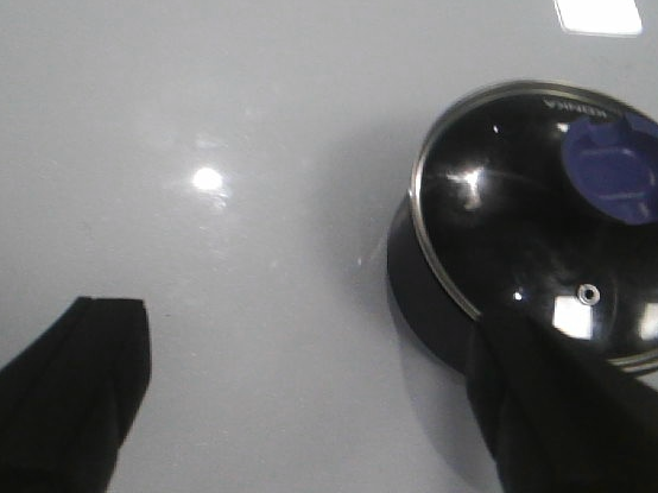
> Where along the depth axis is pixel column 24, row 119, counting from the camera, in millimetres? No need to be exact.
around 397 millimetres
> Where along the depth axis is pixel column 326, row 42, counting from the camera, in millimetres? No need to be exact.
around 460 millimetres
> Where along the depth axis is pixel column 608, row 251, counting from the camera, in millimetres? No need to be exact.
around 301 millimetres
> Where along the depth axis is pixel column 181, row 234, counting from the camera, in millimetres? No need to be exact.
around 379 millimetres
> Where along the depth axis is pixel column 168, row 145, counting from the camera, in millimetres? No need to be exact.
around 404 millimetres
